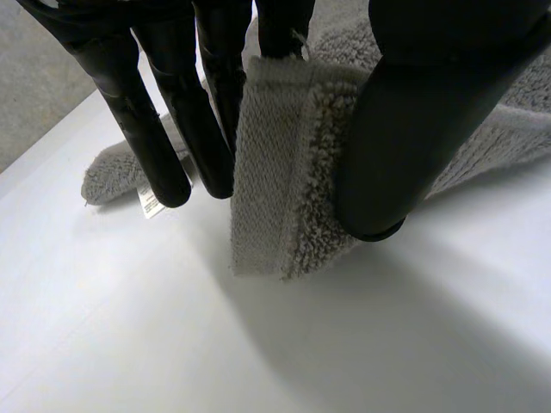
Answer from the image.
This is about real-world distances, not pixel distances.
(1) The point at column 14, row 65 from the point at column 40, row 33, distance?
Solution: 69 mm.
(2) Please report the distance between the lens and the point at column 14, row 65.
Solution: 559 mm.
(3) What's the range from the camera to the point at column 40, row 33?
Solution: 560 mm.
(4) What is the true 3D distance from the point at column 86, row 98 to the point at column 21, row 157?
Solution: 155 mm.
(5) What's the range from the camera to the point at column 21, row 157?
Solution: 600 mm.
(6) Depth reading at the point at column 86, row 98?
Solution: 629 mm.
